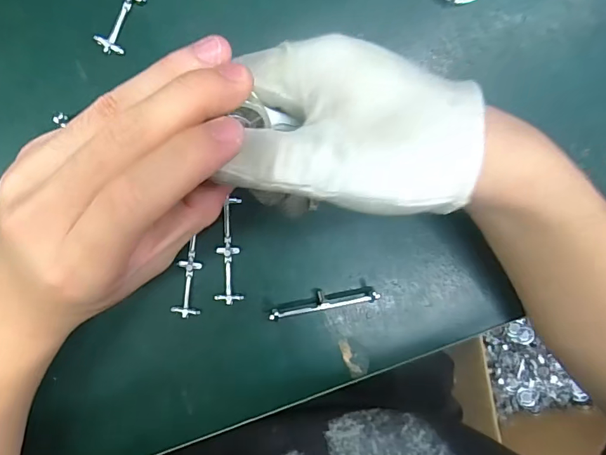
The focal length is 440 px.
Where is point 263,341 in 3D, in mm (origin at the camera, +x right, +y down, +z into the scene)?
(-29, 78, 295)

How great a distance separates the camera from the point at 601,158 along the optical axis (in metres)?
0.328

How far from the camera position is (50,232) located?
0.456 ft

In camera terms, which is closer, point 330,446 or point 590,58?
point 590,58

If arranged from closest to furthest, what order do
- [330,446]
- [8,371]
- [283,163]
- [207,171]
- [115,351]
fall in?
1. [207,171]
2. [283,163]
3. [8,371]
4. [115,351]
5. [330,446]

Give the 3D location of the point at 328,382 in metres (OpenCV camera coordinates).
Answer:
(0.015, 0.109, 0.307)

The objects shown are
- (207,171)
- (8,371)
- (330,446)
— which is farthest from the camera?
(330,446)

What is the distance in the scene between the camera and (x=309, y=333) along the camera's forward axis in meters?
0.300

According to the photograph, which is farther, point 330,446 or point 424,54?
point 330,446

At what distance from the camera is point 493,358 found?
118.0cm

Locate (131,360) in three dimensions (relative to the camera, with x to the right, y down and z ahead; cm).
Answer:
(-11.9, 9.2, 28.4)

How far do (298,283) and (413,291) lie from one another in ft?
0.256

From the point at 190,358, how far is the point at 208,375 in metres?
0.017

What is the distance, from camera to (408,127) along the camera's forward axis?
175 mm

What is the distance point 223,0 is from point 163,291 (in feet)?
0.605

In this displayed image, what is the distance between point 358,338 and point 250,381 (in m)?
0.080

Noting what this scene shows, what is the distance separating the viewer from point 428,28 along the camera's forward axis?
0.286 m

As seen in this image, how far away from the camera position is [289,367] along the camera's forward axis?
30.1cm

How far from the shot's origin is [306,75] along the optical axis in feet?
0.586

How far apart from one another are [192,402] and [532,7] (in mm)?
338

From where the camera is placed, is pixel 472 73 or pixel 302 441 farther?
pixel 302 441

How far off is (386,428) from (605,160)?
0.240 m

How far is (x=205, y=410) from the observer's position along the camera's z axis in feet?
0.972
